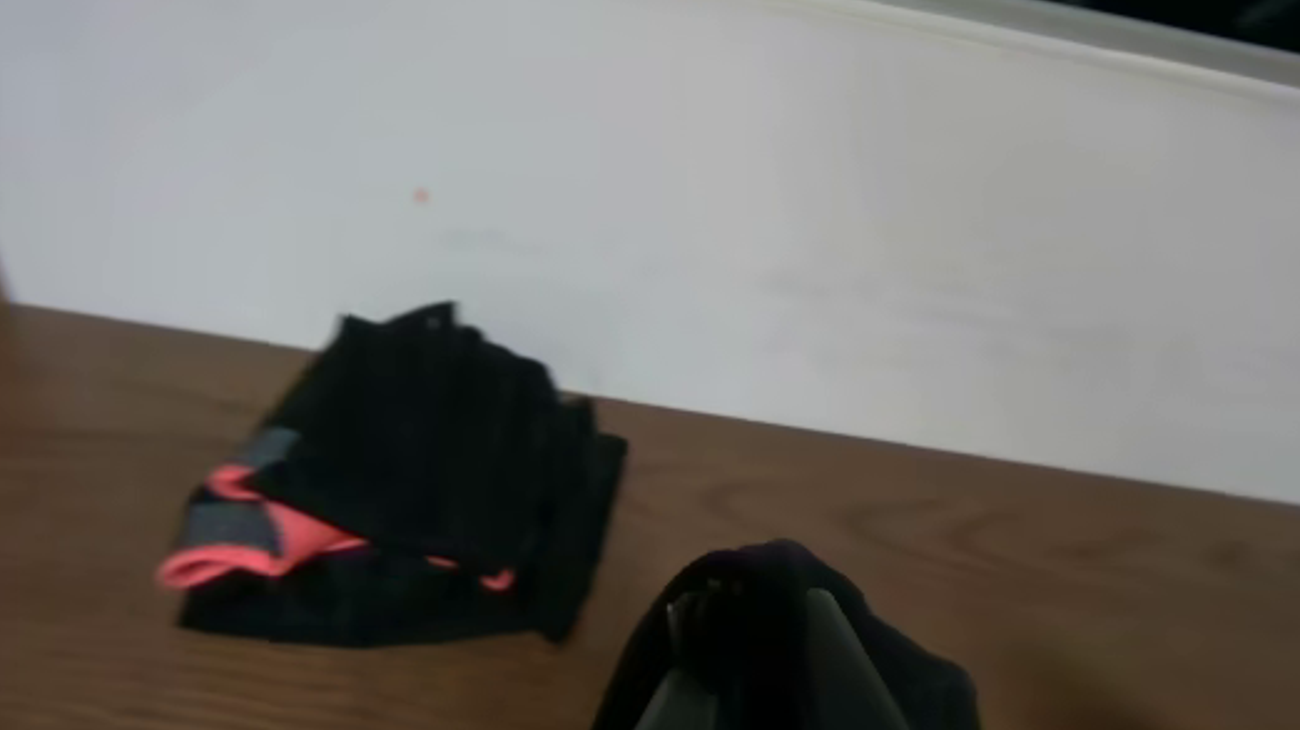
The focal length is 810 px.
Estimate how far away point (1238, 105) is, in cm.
55.8
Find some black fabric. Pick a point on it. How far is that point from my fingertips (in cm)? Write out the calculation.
Where the fingertips would meet: at (744, 633), depth ≈ 9.5 cm
Black fabric: at (444, 459), depth ≈ 48.4 cm
Forward = object depth - fingertip depth = 48.4 - 9.5 = 38.9 cm
Right of the fingertips ≈ -18.4 cm
Down from the fingertips ≈ 3.4 cm
Distance = sqrt(forward^2 + right^2 + down^2) = sqrt(38.9^2 + (-18.4)^2 + 3.4^2) = 43.2 cm
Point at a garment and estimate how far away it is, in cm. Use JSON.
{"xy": [865, 718], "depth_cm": 6.4}
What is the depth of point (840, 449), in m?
0.719
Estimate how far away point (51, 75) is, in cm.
56.9
